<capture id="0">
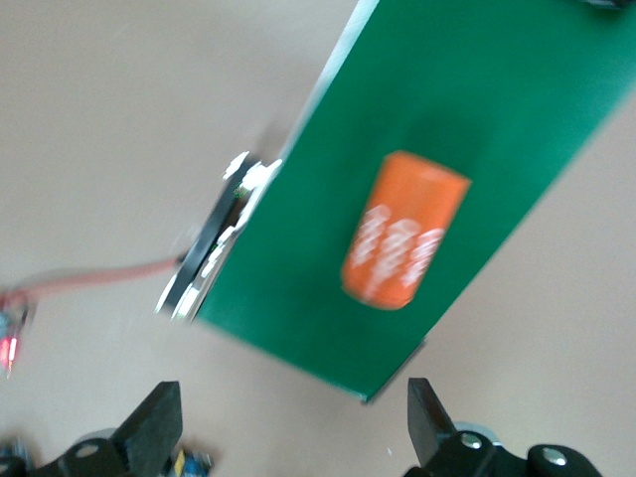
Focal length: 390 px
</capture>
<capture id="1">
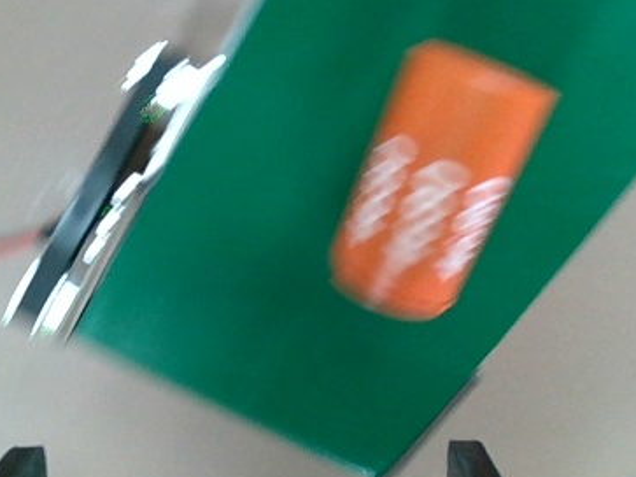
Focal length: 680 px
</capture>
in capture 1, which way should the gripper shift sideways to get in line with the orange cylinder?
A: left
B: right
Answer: B
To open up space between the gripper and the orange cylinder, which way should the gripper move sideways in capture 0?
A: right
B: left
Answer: B
